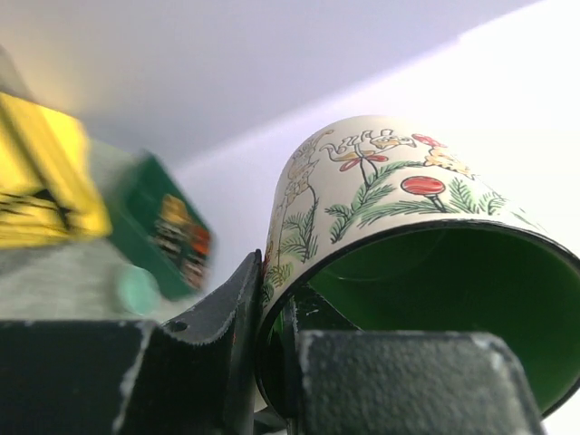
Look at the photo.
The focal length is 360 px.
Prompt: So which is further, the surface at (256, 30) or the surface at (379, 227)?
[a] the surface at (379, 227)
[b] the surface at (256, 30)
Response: b

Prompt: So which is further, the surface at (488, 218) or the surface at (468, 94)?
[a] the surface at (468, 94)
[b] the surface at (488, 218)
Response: a

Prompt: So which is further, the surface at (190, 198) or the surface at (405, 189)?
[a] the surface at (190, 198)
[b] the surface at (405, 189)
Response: a

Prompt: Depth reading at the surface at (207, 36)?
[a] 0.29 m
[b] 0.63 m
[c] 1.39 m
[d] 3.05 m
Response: b

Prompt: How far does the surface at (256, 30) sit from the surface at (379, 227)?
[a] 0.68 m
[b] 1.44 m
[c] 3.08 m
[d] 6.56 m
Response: a

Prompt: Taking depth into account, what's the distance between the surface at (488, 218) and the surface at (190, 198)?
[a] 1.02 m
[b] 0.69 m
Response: a

